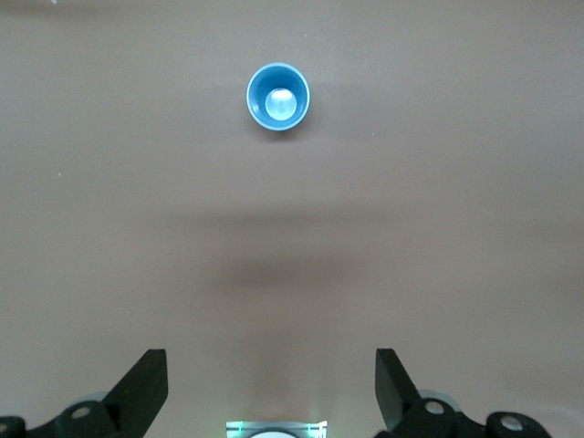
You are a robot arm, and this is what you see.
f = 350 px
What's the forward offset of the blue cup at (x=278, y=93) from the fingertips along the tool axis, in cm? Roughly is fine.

38

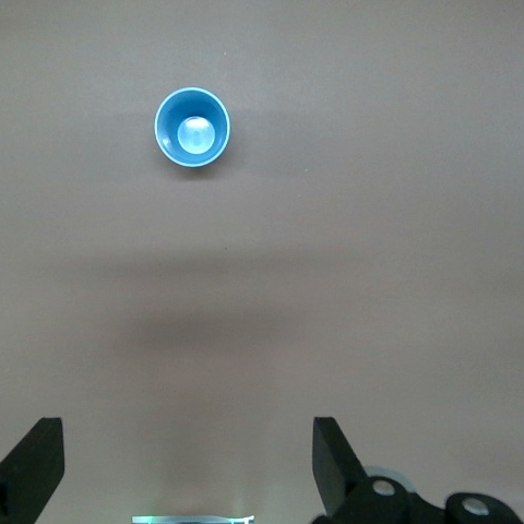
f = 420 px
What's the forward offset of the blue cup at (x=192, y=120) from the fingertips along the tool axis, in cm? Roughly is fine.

38

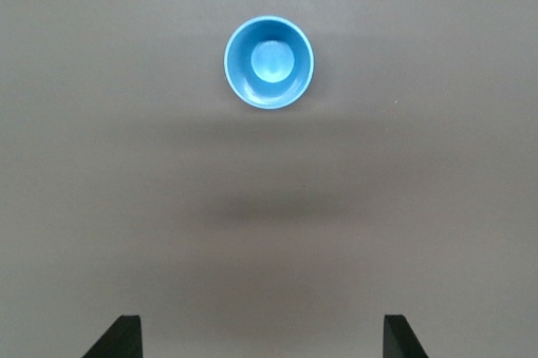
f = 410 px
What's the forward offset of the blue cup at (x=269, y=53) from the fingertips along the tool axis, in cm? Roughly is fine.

30

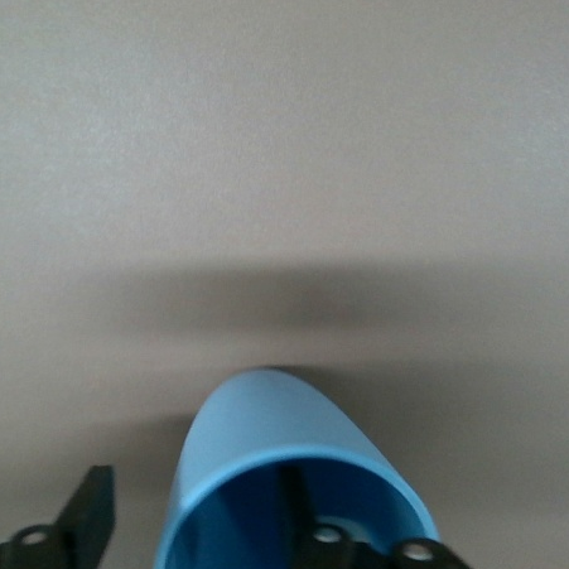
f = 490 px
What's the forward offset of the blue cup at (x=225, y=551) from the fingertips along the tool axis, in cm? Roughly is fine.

2

